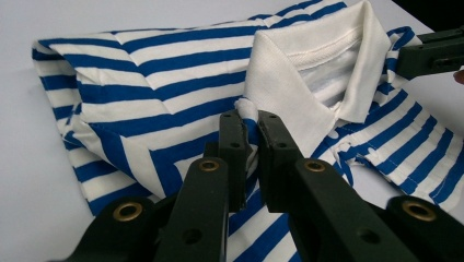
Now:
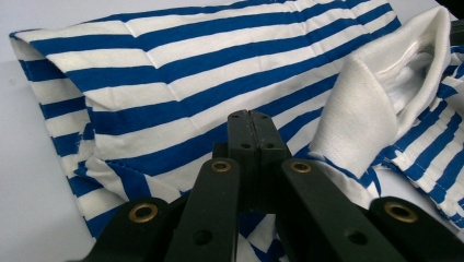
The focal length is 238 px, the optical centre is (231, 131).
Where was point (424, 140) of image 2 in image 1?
[398, 140]
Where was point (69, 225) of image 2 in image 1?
[74, 205]
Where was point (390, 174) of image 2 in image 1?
[364, 169]
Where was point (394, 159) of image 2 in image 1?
[367, 156]
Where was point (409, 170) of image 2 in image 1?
[381, 165]
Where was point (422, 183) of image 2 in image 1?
[394, 177]
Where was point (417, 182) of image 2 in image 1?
[389, 176]
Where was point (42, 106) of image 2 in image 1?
[54, 110]
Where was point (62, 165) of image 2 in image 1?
[70, 157]
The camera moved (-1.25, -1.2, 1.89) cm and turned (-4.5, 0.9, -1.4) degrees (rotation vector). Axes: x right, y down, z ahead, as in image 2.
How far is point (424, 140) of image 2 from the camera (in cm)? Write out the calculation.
Match in image 1: (398, 140)
Lens distortion: small
Without the rotation = (398, 140) rotated by (4.5, -0.9, 1.4) degrees = (392, 125)
Shift in x = 392 - 424 = -32 px
Pixels from centre = 392 - 231 = 161 px
Depth = (focal length * move right - pixels from centre * move ahead) / shift = (238 * (-1.25) - 161 * 1.89) / (-32) = (-297.5 - 304.29) / (-32) = -601.79 / (-32) = 18.8 cm
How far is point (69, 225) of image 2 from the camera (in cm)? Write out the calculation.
Match in image 1: (74, 205)
Lens distortion: small
Without the rotation = (74, 205) rotated by (4.5, -0.9, 1.4) degrees = (70, 182)
Shift in y = 182 - 225 = -43 px
Pixels from centre = 182 - 131 = 51 px
Depth = (focal length * move down - pixels from centre * move ahead) / shift = (238 * (-1.2) - 51 * 1.89) / (-43) = (-285.6 - 96.39) / (-43) = -381.99 / (-43) = 8.9 cm
